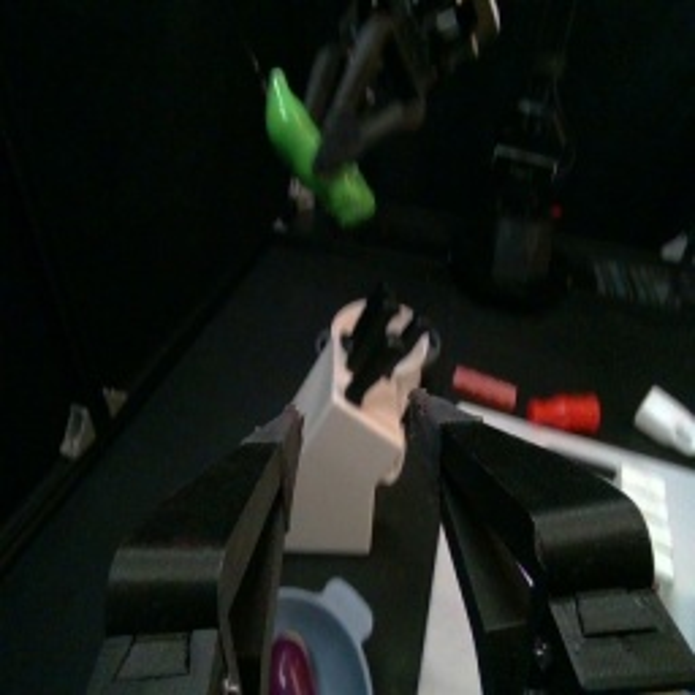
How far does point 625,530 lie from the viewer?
7.2 centimetres

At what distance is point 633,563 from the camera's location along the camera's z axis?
0.234ft

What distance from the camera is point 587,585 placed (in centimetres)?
7.1

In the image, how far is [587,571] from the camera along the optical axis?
7.1 cm

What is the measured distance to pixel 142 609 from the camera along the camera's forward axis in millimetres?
68

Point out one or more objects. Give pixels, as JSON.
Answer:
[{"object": "peas", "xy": [316, 150]}]

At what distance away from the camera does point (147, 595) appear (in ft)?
0.226

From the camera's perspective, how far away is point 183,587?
0.069 metres
